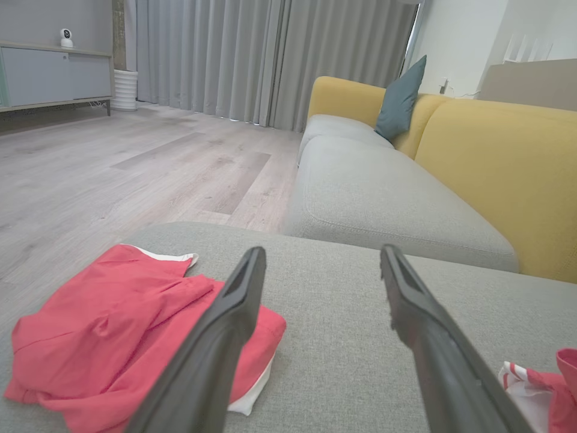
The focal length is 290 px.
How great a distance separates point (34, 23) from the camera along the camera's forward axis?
2.248 m

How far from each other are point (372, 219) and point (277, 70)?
129.44 inches

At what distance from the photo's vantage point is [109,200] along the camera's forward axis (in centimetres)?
129.5

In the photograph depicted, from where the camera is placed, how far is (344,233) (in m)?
0.626

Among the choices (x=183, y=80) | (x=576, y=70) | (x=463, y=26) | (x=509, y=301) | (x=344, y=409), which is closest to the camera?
(x=344, y=409)

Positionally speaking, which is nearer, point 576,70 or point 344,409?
point 344,409

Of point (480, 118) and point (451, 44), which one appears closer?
point (480, 118)

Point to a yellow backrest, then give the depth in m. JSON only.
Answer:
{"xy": [567, 192], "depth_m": 0.586}

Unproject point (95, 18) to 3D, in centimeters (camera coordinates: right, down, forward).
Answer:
(-172.2, -176.7, 279.0)

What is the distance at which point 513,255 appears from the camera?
648 millimetres

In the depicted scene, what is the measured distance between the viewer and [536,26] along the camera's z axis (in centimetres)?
142.6

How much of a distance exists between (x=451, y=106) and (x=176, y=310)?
149.1 cm

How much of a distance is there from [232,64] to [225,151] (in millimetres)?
1730

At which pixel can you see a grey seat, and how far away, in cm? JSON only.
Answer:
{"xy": [381, 198], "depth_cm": 72.5}

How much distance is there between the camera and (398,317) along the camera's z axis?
3.06 inches

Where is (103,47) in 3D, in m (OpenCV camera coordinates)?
(-1.739, -1.599, 2.957)

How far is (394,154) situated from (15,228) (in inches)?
57.98

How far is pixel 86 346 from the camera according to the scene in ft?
0.698

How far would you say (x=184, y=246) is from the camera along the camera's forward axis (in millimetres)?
411
